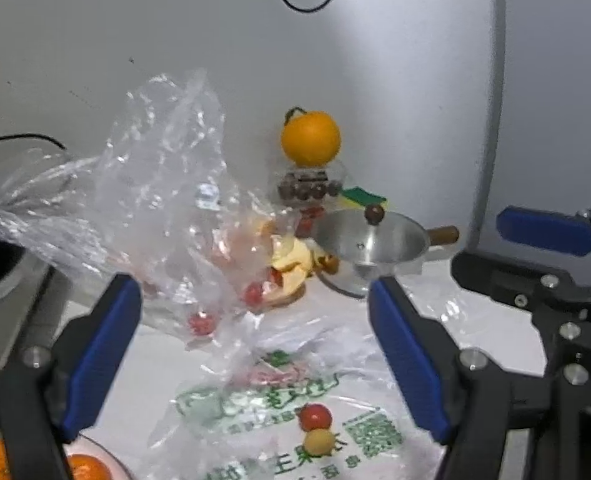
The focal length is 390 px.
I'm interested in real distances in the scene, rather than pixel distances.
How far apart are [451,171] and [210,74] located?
62.4cm

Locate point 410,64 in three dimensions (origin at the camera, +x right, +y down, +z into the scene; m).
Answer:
(0.255, -0.362, 0.727)

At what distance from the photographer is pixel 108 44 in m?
0.512

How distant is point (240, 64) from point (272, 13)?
11.2cm

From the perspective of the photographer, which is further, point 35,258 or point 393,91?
point 393,91

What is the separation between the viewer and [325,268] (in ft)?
1.710

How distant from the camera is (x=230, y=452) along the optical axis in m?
0.291

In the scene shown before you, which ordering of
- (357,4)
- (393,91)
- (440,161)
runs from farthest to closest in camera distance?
(440,161) → (393,91) → (357,4)

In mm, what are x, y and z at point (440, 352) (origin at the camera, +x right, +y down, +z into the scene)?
(35, 28, 86)

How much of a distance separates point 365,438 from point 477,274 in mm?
234

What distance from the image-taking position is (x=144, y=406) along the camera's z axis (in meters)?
0.327

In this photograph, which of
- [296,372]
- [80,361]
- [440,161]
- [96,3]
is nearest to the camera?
[80,361]

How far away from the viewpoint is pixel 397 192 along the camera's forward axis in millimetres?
855

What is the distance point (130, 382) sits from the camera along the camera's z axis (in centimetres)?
35.1

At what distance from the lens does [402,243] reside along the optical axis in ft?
1.777

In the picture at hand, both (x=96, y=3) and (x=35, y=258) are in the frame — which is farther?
(x=96, y=3)

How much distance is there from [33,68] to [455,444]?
0.699m

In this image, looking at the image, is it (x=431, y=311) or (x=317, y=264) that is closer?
(x=431, y=311)

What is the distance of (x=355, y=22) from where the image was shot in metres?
0.646

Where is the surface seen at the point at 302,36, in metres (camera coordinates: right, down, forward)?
(0.019, -0.366, 0.624)

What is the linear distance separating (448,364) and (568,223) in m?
0.119

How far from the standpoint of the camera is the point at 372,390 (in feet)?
1.198

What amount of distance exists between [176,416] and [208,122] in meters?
0.307
